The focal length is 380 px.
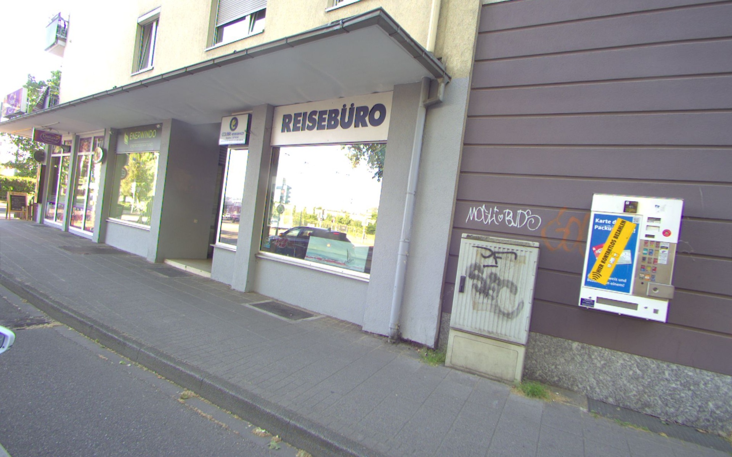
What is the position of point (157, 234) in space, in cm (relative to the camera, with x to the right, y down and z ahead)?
(-476, -8, 851)

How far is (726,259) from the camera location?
128 inches

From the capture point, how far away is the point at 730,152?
326 cm

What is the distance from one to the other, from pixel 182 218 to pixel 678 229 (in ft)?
29.5

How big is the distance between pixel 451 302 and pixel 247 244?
3803 mm

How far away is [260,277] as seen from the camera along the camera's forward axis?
647 cm

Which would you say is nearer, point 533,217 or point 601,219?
point 601,219

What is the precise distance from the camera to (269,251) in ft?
22.3

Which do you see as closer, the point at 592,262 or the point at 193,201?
the point at 592,262

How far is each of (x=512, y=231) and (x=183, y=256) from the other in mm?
7732

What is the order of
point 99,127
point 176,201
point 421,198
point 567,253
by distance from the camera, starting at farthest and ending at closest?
point 99,127
point 176,201
point 421,198
point 567,253

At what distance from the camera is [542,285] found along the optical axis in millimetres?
3894

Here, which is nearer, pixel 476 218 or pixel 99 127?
pixel 476 218

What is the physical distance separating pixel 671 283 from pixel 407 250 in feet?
8.21

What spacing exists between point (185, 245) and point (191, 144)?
2.32 m

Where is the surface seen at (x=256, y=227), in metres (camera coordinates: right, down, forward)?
(-1.91, -0.18, 6.48)

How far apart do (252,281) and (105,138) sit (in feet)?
25.3

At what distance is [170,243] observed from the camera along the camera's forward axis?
8716 mm

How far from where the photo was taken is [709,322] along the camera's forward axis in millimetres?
3270

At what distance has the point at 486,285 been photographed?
383 centimetres

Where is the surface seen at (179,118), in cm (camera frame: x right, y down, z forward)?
(-413, -255, 826)

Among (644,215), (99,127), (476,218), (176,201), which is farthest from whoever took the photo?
(99,127)

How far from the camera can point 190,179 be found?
8.91 metres
